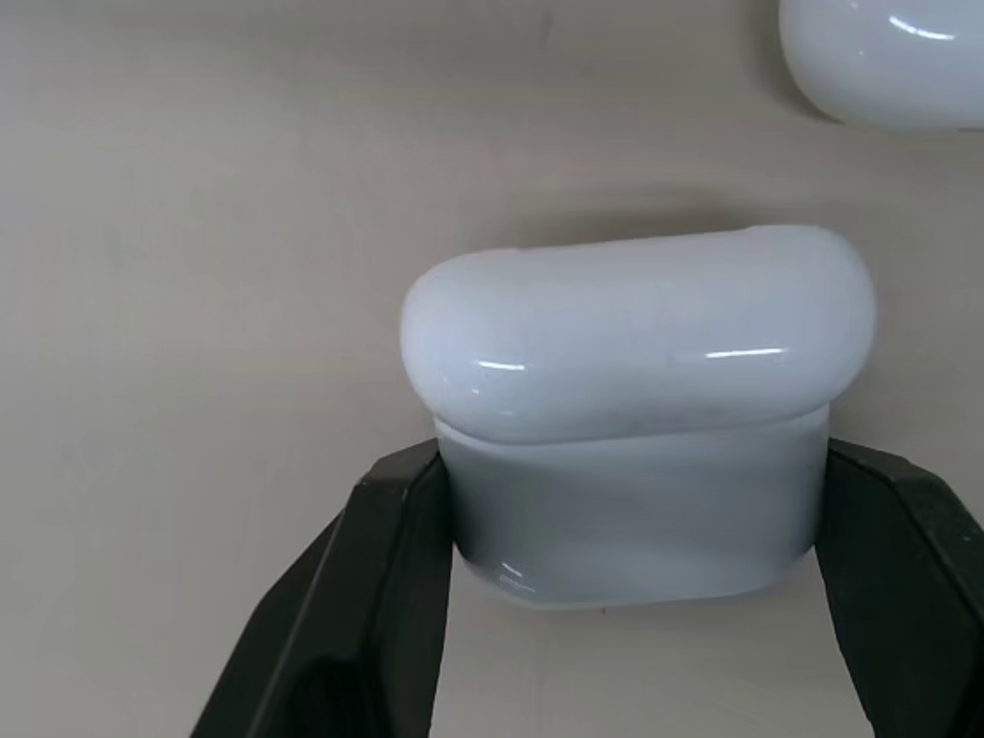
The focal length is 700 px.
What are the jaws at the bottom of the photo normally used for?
They are used for gripping and holding objects.

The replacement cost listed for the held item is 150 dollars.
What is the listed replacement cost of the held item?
The listed replacement cost is 150 dollars.

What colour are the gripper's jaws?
Black

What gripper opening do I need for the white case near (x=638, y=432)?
4.6 centimetres.

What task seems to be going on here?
A gripper seems to be picking up or putting down a small, rounded object.

